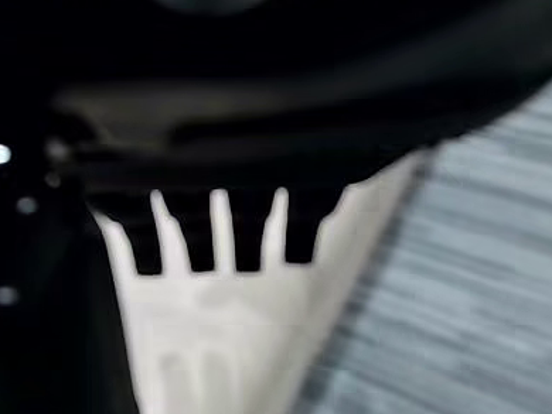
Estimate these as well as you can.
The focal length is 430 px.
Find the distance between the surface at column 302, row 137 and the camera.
about 6.5 cm
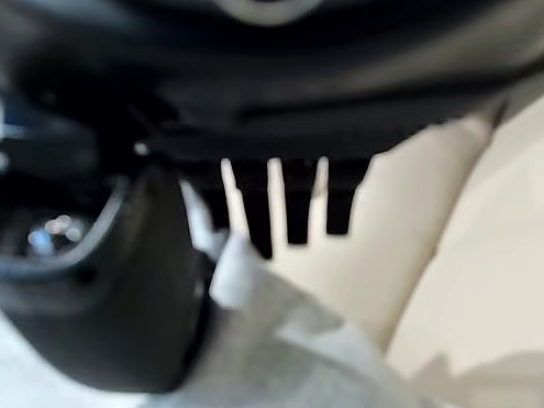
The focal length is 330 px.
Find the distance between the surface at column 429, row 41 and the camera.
about 4.8 cm
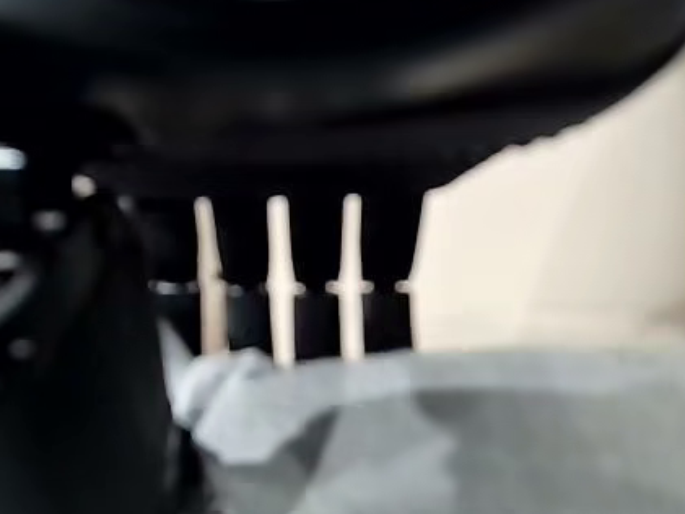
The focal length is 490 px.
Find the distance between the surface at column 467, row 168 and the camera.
about 7.8 cm
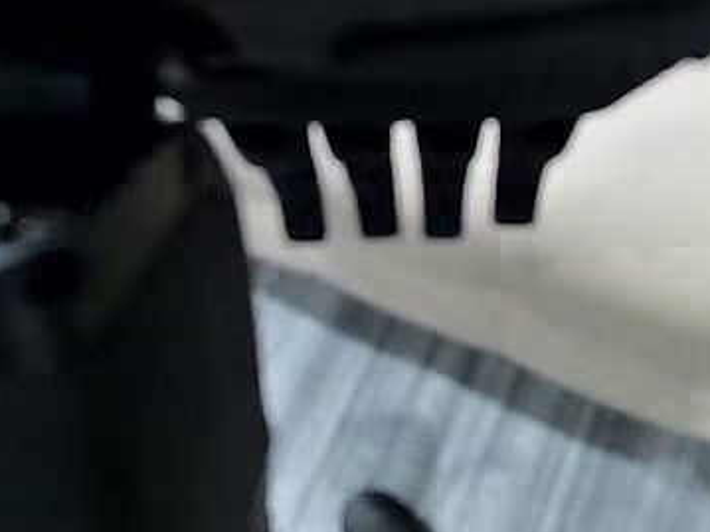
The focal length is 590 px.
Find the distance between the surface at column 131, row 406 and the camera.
about 7.1 cm
